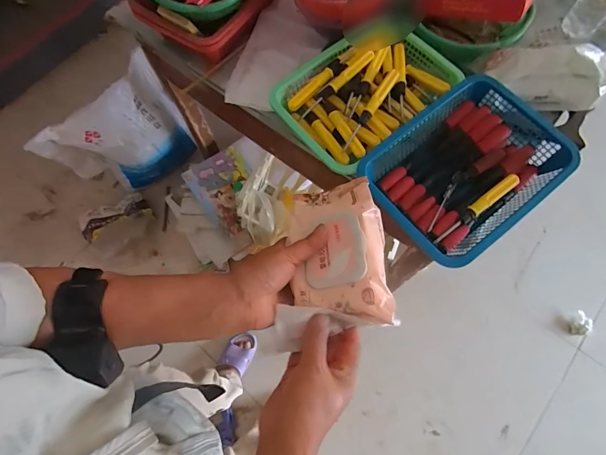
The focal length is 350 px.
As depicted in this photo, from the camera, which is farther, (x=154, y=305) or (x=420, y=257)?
(x=420, y=257)

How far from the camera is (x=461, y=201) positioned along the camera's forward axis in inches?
22.97

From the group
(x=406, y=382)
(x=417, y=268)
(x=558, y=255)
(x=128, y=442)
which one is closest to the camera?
(x=128, y=442)

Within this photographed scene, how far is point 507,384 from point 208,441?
1.202 metres

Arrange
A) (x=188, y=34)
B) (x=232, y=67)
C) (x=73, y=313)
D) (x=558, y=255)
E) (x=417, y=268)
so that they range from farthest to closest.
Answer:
(x=558, y=255)
(x=417, y=268)
(x=232, y=67)
(x=188, y=34)
(x=73, y=313)

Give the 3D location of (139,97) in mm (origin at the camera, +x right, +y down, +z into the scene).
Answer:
(-526, -415, 1135)

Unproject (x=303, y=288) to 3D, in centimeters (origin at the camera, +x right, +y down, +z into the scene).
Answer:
(0.1, 6.2, 36.2)

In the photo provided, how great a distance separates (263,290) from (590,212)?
150.0cm

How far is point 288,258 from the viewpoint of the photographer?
0.350 metres

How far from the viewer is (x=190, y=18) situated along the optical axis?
628mm

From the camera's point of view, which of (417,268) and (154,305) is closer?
(154,305)

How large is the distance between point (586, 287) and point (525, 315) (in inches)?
10.38

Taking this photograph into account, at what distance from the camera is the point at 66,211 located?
1.556 meters

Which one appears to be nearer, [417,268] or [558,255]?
[417,268]

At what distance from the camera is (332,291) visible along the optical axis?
1.152 feet

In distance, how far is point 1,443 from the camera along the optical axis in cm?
17.8

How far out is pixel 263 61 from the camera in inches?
28.34

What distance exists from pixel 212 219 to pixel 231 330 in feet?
2.991

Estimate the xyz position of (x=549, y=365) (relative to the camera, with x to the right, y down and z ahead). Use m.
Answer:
(0.841, 0.470, 1.209)

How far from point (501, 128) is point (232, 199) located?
2.736 ft

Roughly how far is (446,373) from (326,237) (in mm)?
1085

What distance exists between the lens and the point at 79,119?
41.13 inches

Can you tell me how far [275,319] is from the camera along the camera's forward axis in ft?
1.117
